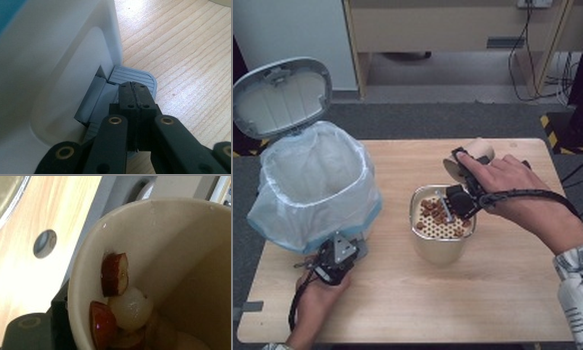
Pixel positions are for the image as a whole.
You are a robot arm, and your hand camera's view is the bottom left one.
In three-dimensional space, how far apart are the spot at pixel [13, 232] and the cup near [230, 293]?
approximately 30.2 centimetres

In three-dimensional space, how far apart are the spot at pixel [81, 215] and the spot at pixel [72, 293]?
approximately 39.4 centimetres

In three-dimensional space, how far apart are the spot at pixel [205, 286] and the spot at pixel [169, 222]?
approximately 4.2 centimetres

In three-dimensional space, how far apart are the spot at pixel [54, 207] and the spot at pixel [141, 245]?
approximately 29.8 centimetres

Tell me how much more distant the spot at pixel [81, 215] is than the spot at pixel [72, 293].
approximately 37.9 centimetres

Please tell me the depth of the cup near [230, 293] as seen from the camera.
approximately 10.8 centimetres

